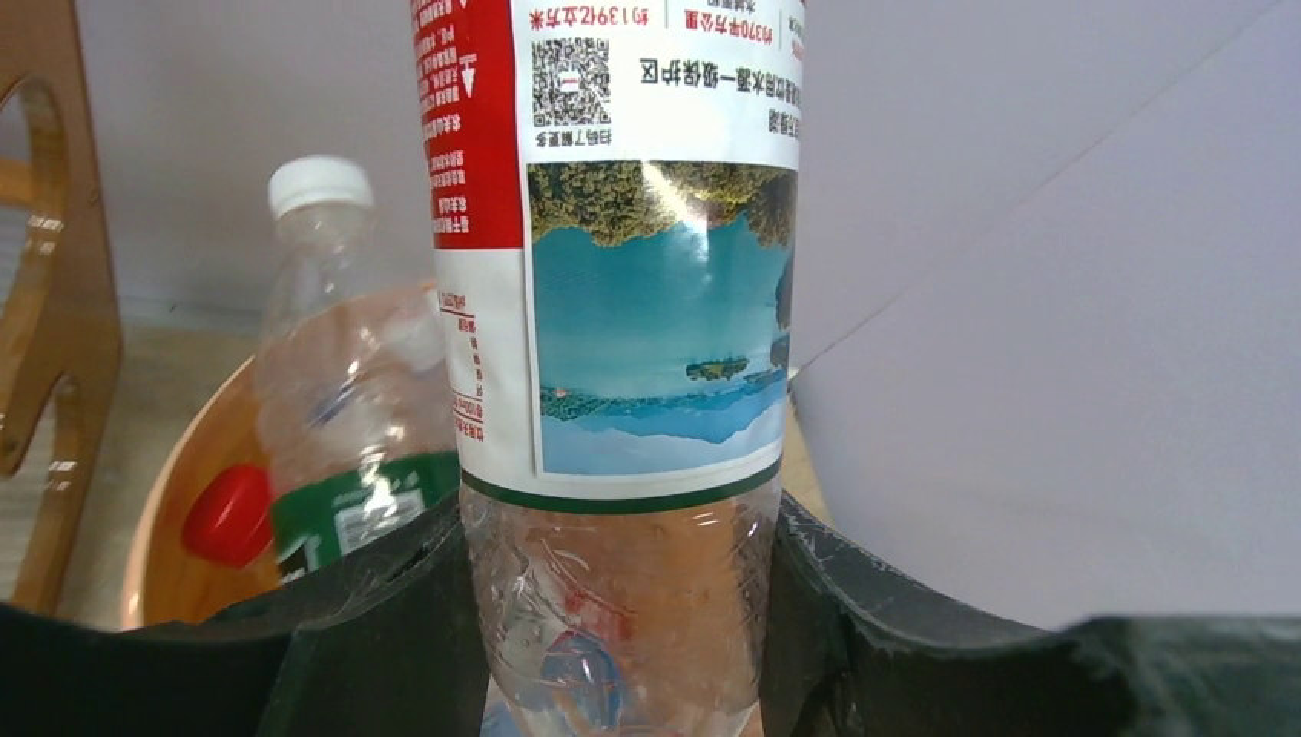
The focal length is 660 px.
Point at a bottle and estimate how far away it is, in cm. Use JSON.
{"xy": [350, 367], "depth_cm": 19.9}
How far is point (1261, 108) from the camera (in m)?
0.452
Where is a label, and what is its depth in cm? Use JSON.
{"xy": [611, 108], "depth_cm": 7.7}
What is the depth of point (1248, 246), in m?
0.449
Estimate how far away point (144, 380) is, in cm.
42.0
